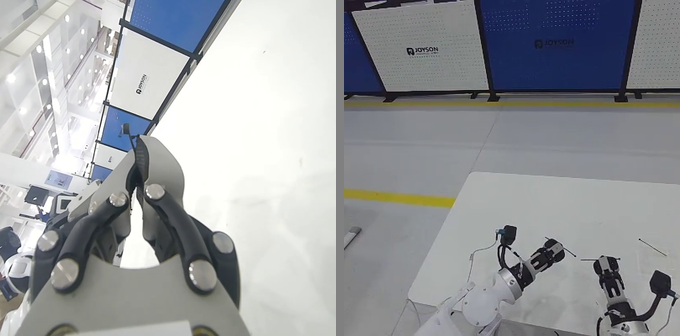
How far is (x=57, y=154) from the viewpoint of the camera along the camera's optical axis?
17.872ft

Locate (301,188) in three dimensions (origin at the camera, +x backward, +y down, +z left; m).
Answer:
(-0.167, 0.015, -0.108)

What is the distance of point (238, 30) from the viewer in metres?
0.341

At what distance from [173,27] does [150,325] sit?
263.8 centimetres

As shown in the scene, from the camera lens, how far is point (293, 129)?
18.9 centimetres

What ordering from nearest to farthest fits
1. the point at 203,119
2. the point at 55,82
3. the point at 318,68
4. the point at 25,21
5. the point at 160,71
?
1. the point at 318,68
2. the point at 203,119
3. the point at 160,71
4. the point at 25,21
5. the point at 55,82

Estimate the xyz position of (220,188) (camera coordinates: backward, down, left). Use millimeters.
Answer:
(-259, 26, -70)

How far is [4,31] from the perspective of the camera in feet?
10.309

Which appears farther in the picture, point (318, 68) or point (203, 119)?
point (203, 119)

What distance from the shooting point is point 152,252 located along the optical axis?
394mm

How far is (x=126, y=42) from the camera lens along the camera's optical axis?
2.191m

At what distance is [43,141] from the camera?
508.3cm

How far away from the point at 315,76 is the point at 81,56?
697.1 cm

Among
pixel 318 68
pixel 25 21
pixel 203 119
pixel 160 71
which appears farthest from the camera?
pixel 25 21

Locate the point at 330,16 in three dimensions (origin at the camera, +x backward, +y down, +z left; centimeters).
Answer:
(-18.7, -14.9, -15.7)

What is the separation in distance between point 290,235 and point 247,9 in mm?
391

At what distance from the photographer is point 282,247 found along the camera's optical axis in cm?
16.6

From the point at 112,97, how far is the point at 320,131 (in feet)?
10.738

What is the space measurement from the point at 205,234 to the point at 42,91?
6.385 m

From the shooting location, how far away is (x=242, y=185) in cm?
22.5

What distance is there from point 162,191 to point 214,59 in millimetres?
423

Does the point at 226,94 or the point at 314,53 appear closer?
the point at 314,53
